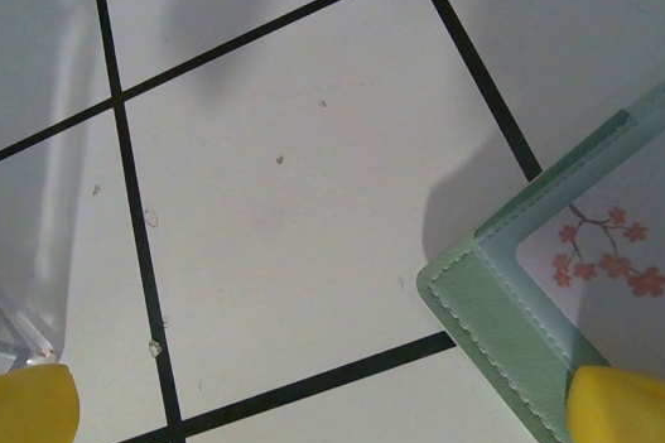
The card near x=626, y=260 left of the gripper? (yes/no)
no

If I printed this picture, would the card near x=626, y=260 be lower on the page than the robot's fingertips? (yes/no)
no

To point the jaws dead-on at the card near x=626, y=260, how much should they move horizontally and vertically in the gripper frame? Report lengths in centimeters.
5.9 centimeters right, then 2.1 centimeters up

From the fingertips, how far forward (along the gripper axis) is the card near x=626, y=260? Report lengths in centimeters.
1.3 centimeters

